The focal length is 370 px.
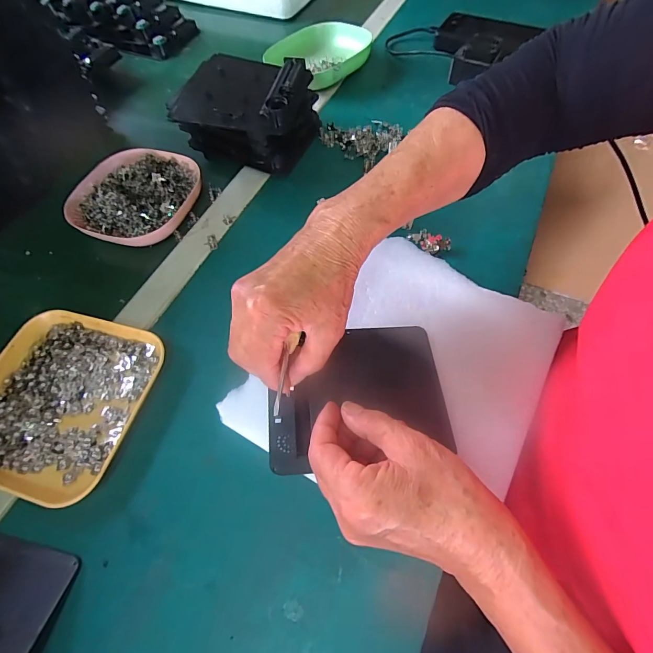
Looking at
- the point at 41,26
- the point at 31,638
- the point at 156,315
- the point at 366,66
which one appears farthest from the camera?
the point at 366,66

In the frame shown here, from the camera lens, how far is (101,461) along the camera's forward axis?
28.9 centimetres

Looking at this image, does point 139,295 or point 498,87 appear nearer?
point 498,87

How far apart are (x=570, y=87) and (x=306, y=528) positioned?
0.344m

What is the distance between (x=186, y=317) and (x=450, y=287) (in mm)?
247

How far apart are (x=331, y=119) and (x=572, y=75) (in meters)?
0.306

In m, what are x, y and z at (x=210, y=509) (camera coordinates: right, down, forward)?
(-0.085, 0.133, 0.273)

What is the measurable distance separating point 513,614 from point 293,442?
15.5cm

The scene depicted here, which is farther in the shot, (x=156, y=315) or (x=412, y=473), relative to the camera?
(x=156, y=315)

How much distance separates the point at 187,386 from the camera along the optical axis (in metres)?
0.318

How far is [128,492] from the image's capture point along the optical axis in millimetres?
278

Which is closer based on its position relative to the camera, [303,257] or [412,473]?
[412,473]

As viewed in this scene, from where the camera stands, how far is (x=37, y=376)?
1.064 feet

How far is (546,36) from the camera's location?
255 mm

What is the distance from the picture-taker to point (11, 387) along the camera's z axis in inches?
12.65

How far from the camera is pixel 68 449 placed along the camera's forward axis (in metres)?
0.296

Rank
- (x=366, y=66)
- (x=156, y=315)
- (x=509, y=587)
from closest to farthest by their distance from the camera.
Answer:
(x=509, y=587)
(x=156, y=315)
(x=366, y=66)

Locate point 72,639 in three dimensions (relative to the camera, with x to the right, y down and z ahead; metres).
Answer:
(-0.162, 0.199, 0.238)

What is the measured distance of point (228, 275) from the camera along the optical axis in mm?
381

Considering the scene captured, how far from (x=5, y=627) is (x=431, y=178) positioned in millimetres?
400

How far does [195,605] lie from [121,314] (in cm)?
24.6

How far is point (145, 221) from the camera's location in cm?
39.5

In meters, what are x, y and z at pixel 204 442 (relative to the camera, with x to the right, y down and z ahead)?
(-0.098, 0.093, 0.300)
